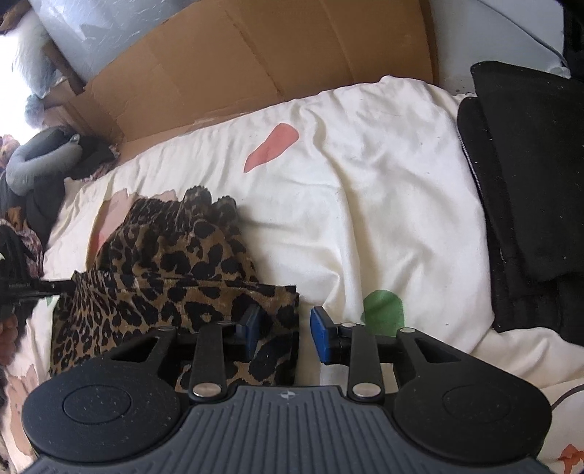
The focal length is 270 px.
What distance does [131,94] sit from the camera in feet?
1.630

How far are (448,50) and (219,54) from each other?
0.346 metres

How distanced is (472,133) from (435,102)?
0.067m

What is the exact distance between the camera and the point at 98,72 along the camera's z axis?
45.8cm

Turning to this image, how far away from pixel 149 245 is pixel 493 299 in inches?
11.68

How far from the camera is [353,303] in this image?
0.170 metres

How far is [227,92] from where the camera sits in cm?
41.9

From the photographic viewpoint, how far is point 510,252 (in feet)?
0.449

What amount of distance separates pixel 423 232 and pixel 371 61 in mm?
253

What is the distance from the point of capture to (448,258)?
16.9 cm

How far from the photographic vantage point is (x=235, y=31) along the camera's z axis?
0.296 metres

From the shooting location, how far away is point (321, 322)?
11.4 cm

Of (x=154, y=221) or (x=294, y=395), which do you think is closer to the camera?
(x=294, y=395)

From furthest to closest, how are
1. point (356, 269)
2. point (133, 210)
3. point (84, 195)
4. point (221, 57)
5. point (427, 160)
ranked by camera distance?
1. point (84, 195)
2. point (221, 57)
3. point (133, 210)
4. point (427, 160)
5. point (356, 269)

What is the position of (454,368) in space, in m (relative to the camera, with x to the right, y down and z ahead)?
(0.048, 0.036, 0.060)

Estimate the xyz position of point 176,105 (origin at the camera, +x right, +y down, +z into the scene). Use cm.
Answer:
(-24.9, -30.5, 49.5)

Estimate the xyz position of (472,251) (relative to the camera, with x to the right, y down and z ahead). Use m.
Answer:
(0.131, 0.005, 0.158)

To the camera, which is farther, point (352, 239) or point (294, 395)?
point (352, 239)

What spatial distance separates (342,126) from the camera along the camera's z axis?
282 millimetres

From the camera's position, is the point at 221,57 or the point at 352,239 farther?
the point at 221,57

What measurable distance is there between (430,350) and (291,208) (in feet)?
0.652

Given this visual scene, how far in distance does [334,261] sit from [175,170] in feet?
1.044

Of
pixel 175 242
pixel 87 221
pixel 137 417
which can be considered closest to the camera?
pixel 137 417
